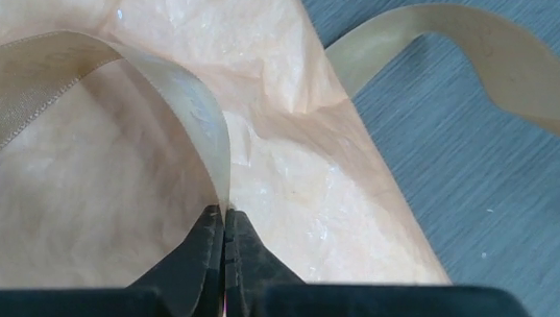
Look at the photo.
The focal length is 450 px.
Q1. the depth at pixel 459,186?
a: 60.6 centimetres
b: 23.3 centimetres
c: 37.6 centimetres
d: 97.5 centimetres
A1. b

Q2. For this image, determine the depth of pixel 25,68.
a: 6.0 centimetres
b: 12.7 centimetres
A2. b

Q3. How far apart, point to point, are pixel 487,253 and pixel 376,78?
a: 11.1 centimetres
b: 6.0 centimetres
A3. a

